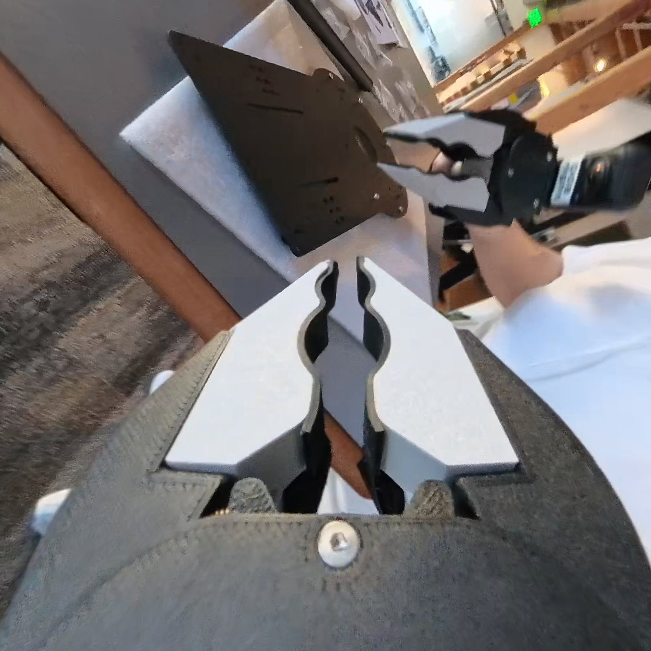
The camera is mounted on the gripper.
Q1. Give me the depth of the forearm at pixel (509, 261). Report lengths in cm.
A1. 42.3 centimetres

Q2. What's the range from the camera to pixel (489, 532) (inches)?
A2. 2.1 inches

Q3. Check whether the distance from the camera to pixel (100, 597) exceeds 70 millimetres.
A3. no

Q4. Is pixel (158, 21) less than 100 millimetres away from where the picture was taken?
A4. no

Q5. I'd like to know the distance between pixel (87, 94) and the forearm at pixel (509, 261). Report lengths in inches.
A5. 16.9 inches

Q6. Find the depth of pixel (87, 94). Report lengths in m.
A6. 0.141 metres

